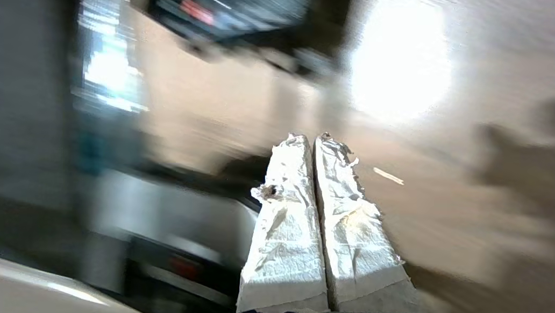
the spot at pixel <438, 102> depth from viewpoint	21.1 inches
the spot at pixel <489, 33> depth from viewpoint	19.4 inches
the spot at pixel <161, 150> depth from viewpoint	31.6 inches
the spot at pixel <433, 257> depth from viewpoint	23.0 inches
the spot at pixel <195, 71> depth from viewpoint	28.1 inches
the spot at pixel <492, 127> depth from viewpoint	20.0 inches
